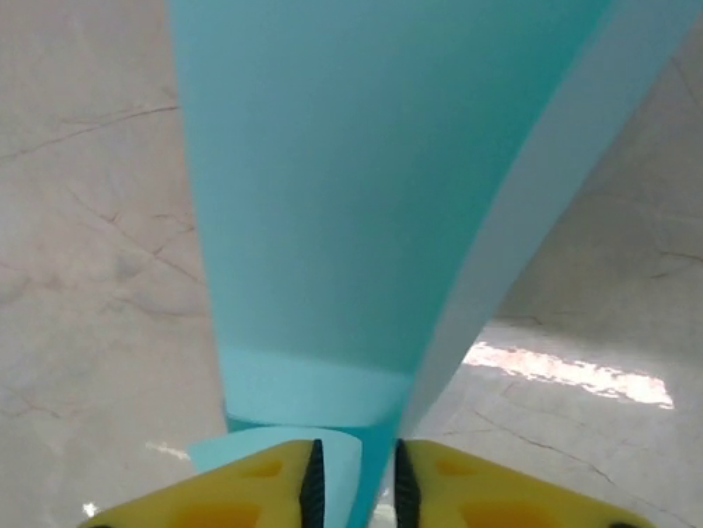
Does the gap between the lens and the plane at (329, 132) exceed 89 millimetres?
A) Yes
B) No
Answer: A
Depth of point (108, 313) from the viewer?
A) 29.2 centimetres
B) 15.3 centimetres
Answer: B
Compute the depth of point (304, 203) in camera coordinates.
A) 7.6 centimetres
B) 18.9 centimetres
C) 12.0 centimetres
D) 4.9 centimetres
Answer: C
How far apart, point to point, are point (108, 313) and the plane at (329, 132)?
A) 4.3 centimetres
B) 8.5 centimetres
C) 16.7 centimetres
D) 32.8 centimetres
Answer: B
